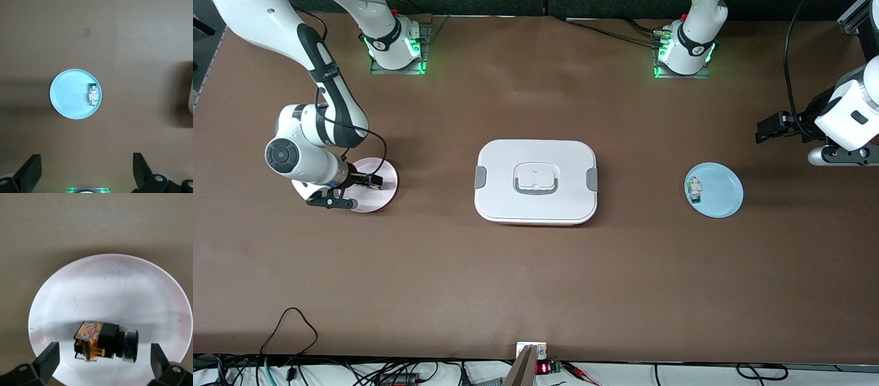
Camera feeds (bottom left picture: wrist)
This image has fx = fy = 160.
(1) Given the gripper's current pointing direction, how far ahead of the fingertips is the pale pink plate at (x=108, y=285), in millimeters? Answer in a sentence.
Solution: In the gripper's forward direction, the gap from the tips to the pale pink plate at (x=108, y=285) measures 19 mm.
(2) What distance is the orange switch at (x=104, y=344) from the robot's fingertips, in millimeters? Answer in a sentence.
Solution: The distance from the fingertips to the orange switch at (x=104, y=344) is 7 mm.
